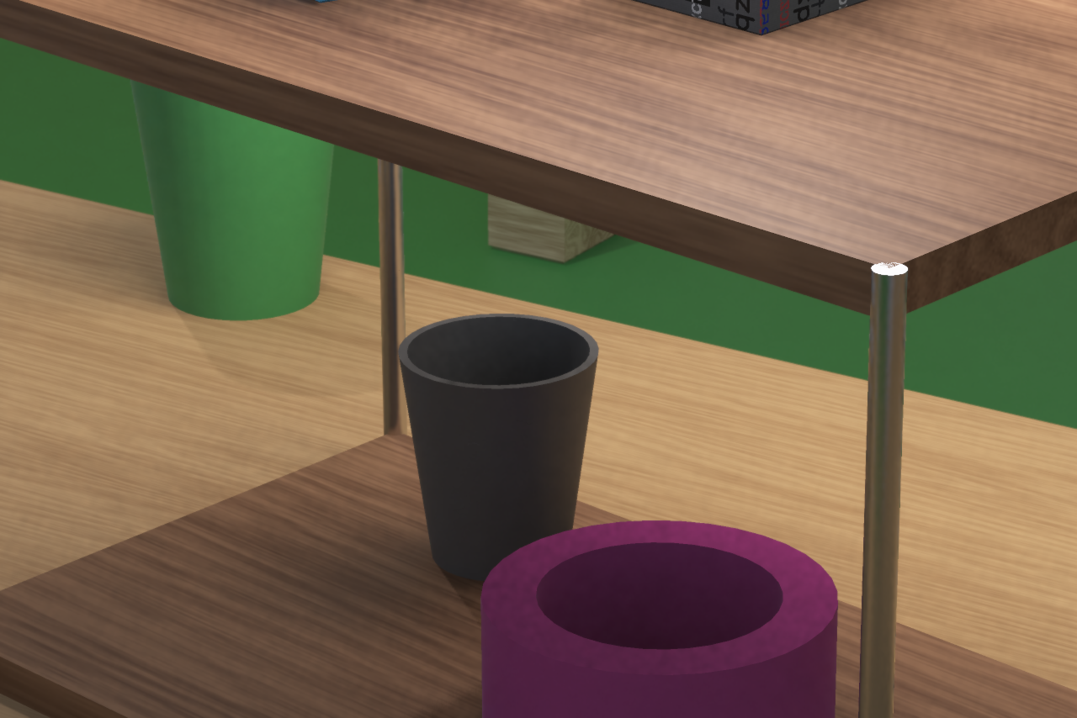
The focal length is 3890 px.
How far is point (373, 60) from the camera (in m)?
1.106
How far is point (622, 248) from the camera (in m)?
3.546
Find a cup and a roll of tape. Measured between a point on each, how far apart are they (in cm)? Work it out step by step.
Cup: pixel (497, 431), depth ~ 128.8 cm
Roll of tape: pixel (659, 609), depth ~ 124.1 cm
Offset in the image plane ~ 7.6 cm
Depth offset = 128.8 - 124.1 = 4.7 cm
Straight-line distance = sqrt(offset in the image plane**2 + depth offset**2) = sqrt(7.6**2 + 4.7**2) = 8.9 cm
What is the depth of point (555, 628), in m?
1.176
